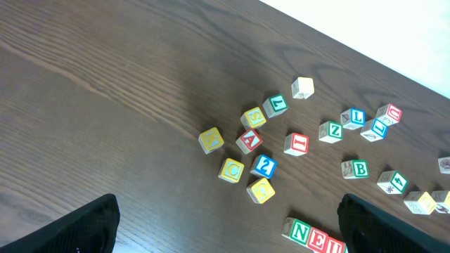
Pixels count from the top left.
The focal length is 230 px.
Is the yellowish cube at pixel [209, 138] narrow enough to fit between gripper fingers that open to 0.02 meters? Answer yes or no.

no

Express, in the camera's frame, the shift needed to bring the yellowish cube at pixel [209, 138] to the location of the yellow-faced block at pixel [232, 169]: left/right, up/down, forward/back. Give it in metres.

right 0.035; down 0.049; back 0.008

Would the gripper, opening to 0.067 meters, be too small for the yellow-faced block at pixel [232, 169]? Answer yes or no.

no

